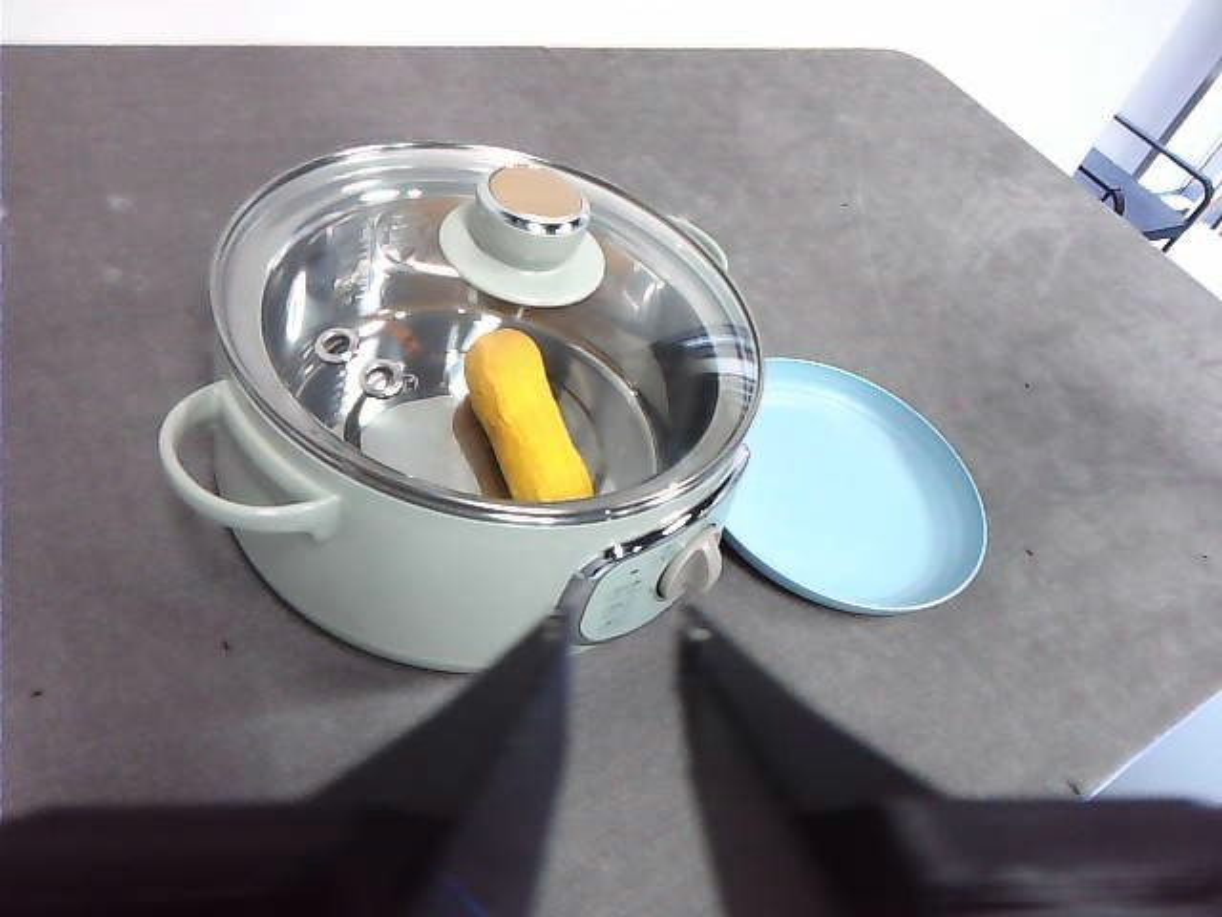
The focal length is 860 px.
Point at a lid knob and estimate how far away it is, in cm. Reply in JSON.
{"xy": [520, 243], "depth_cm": 34.1}
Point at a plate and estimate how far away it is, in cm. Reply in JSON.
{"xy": [860, 507], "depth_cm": 55.1}
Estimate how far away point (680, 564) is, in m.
0.366
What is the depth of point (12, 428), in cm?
43.3
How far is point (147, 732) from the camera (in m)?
0.358
